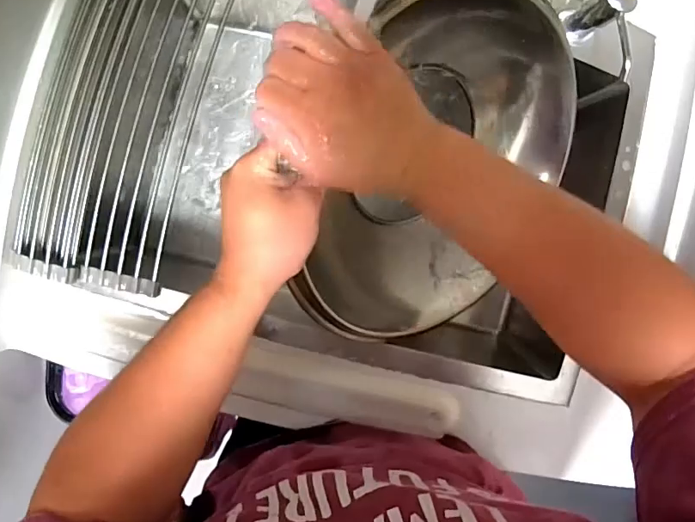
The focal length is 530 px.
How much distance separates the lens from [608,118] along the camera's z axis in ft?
1.76

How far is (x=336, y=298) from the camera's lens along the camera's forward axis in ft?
1.47

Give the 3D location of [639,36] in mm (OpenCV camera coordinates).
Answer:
(325, -264, 497)

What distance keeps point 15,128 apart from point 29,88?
4.2 centimetres

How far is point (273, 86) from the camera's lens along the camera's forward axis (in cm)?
31.8

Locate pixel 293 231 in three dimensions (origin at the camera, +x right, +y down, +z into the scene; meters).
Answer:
(-0.035, -0.020, 0.345)

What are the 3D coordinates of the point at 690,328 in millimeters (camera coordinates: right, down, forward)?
(183, 33, 238)

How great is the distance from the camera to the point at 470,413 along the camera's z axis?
21.02 inches

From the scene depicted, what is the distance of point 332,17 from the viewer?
0.31 m

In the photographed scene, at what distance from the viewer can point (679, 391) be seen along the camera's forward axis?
225mm

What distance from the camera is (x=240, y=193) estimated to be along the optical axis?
340mm

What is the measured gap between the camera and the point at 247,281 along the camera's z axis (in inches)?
13.15

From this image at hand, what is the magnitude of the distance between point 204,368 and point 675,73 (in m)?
0.57

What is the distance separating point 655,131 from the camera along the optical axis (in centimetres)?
50.2
